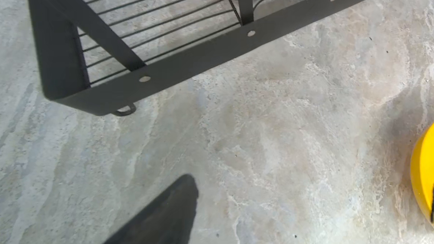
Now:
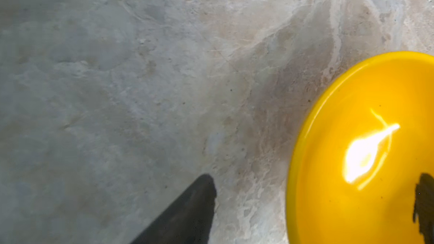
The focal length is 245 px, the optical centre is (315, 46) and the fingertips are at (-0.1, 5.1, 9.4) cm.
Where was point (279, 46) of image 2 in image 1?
[393, 107]
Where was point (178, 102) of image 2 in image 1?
[345, 127]
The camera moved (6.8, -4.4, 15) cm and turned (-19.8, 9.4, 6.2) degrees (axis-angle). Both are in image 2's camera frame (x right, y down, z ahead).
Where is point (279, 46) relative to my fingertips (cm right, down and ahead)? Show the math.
Match in image 1: (393, 107)
Lens distortion: small
Without the rotation = (393, 107) rotated by (19.8, -9.4, -6.2) degrees = (350, 14)
Parallax in x = 350 − 279 = 71 px
Pixels from centre = 350 − 315 = 35 px
Depth = (focal length × move right − pixels from centre × move ahead) ÷ parallax = (245 × 6.8 − 35 × 15) ÷ 71 = (1666 − 525) ÷ 71 = 1141 ÷ 71 = 16.1 cm
Right of the camera = (x − centre x) × depth ÷ focal length = (279 − 315) × 16.1 ÷ 245 = -2.4 cm
Down from the camera = (y − centre y) × depth ÷ focal length = (46 − 46) × 16.1 ÷ 245 = 0.0 cm
From the fingertips = (right, down, depth) − fingertips = (-2.4, 0.0, 16.1) − (-0.1, 5.1, 9.4) = (-2.3, -5.1, 6.7) cm
Is that point where the fingertips would close? no
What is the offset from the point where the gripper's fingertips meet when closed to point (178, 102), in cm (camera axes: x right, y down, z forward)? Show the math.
Match in image 1: (345, 127)
Lens distortion: small
Without the rotation = (345, 127) rotated by (19.8, -9.4, -6.2) degrees = (307, 38)
Parallax in x = 307 − 178 = 129 px
Pixels from centre = 307 − 315 = -8 px
Depth = (focal length × move right − pixels from centre × move ahead) ÷ parallax = (245 × 6.8 − (-8) × 15) ÷ 129 = (1666 − (-120)) ÷ 129 = 1786 ÷ 129 = 13.8 cm
Right of the camera ≈ -7.7 cm
Down from the camera ≈ 3.0 cm
From the fingertips = (right, down, depth) − fingertips = (-7.7, 3.0, 13.8) − (-0.1, 5.1, 9.4) = (-7.6, -2.1, 4.4) cm
Is that point where the fingertips would close? no
